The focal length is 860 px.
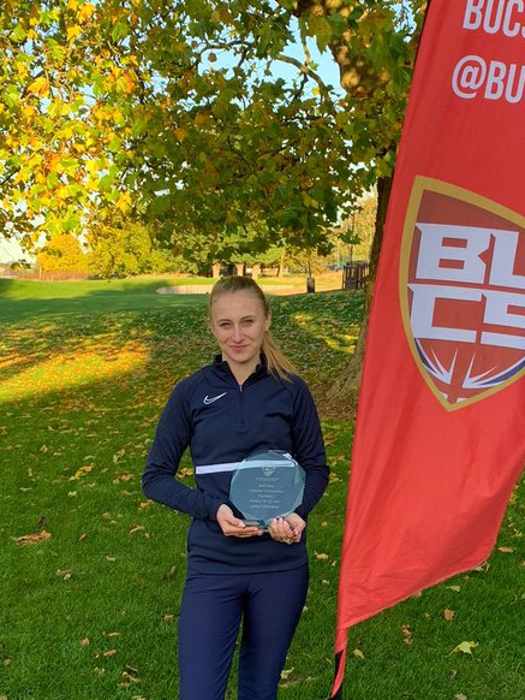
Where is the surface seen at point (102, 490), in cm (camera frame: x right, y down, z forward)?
(-162, 143, 868)

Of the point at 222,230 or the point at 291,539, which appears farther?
the point at 222,230

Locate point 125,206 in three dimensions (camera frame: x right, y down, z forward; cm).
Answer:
(-114, -117, 740)

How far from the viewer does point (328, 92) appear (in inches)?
326

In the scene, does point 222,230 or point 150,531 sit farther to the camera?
point 222,230

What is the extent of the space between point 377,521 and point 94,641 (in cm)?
292

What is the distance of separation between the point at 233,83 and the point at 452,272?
6.53 m

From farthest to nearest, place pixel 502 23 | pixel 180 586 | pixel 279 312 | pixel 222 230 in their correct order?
pixel 279 312 > pixel 222 230 > pixel 180 586 > pixel 502 23

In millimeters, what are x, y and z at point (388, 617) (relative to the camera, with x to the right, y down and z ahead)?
(807, 1712, 5351)

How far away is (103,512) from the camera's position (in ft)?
26.2

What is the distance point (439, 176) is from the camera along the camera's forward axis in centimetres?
278

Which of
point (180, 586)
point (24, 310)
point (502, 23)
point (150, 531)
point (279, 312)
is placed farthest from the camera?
point (24, 310)

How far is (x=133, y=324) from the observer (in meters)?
24.9

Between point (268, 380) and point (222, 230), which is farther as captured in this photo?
point (222, 230)

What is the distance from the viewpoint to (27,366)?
1951 cm

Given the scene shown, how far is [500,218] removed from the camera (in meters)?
2.76

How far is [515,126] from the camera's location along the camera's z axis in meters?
2.73

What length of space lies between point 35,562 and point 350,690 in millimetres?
3223

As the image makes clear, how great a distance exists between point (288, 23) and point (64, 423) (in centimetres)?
663

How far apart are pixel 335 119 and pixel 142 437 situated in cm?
480

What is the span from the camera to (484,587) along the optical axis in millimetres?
5672

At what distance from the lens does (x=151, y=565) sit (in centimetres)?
653

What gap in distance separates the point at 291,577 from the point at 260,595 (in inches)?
5.2
